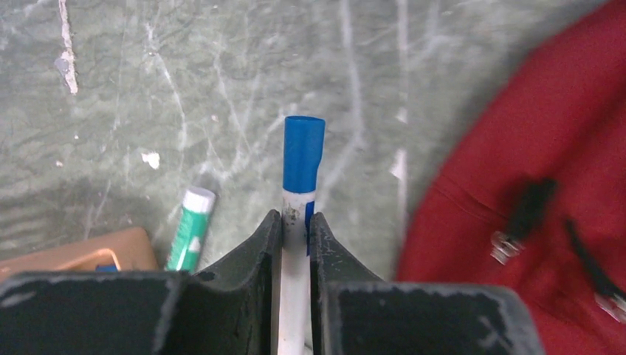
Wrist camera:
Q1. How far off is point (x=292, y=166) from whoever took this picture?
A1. ~13.0 cm

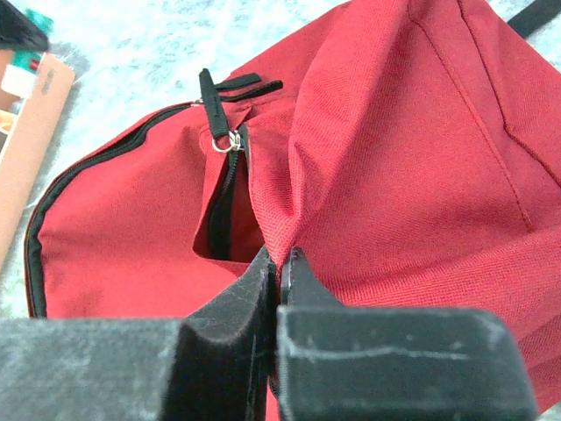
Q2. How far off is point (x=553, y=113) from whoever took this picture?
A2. ~22.6 cm

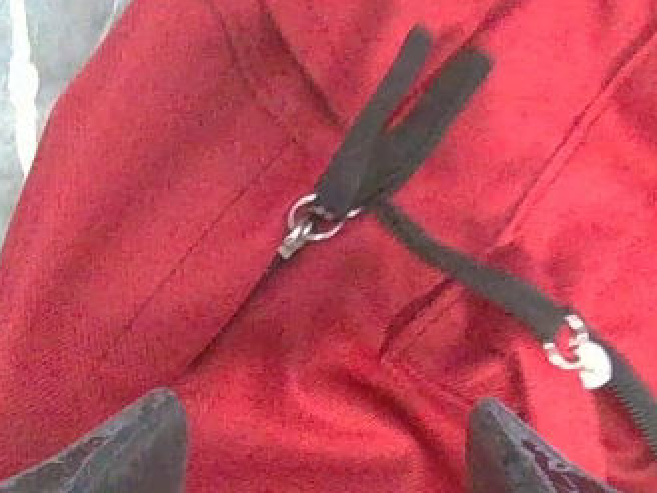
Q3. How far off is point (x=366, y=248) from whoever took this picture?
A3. ~19.8 cm

